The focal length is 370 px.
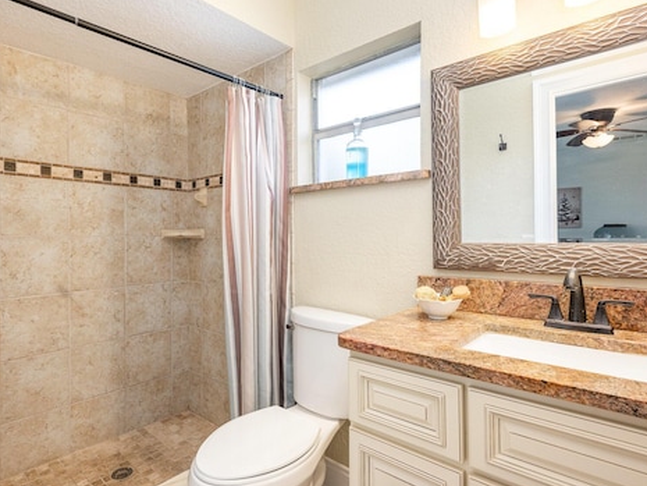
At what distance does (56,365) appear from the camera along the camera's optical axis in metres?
1.83

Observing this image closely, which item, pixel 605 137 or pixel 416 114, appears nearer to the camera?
pixel 605 137

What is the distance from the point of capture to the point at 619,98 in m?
1.15

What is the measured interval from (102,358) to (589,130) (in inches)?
96.7

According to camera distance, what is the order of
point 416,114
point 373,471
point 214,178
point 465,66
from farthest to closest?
1. point 214,178
2. point 416,114
3. point 465,66
4. point 373,471

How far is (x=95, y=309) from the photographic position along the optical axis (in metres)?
1.98

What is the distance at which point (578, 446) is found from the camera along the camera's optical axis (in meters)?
0.77

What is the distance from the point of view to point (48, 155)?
179 cm

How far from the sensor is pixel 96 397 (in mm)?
1992

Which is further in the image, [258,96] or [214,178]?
[214,178]

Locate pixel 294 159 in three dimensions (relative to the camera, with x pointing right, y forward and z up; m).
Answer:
(-0.16, 1.89, 0.44)

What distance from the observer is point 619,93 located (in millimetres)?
1150

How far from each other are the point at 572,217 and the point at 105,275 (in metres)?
2.21

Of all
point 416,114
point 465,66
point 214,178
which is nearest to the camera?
point 465,66

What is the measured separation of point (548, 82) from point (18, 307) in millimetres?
2455

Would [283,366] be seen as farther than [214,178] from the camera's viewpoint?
No

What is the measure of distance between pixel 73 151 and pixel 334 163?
1451 millimetres

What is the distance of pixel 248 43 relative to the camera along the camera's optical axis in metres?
1.82

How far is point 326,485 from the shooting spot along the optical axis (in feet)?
5.84

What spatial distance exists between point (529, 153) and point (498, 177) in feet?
0.38

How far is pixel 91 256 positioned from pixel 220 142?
1015mm

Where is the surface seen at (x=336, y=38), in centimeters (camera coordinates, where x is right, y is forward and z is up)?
(5, 175, 99)

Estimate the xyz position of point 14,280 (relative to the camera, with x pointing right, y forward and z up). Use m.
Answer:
(-1.55, 1.69, -0.19)
